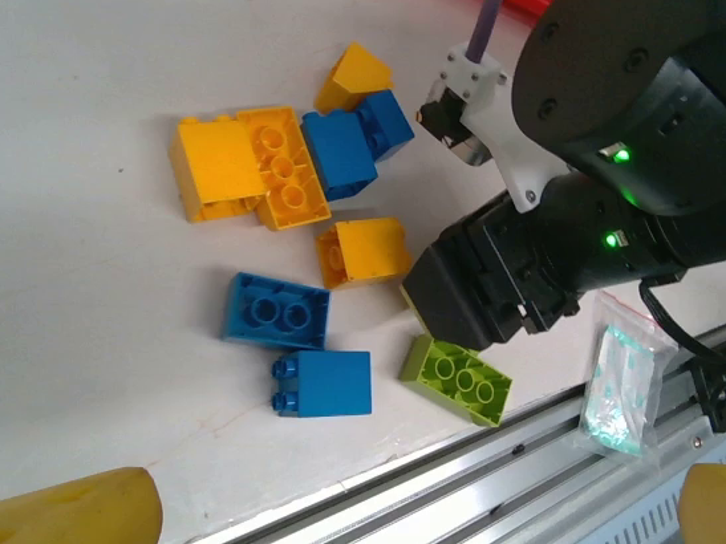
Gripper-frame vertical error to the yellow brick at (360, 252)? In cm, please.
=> Down 2.5 centimeters
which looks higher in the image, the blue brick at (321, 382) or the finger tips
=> The blue brick at (321, 382)
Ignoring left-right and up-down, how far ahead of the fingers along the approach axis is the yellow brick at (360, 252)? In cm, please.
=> 18.9 centimeters
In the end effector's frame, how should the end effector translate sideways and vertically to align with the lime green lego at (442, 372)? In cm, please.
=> Right 1.7 centimeters, down 10.0 centimeters
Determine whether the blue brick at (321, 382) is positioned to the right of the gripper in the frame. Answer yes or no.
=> No
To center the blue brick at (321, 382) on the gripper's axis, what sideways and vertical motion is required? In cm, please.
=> Left 4.5 centimeters, down 7.3 centimeters
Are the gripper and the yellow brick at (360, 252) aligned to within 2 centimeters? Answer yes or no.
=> No
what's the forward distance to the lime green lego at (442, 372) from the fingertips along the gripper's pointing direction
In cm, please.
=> 19.0 centimeters
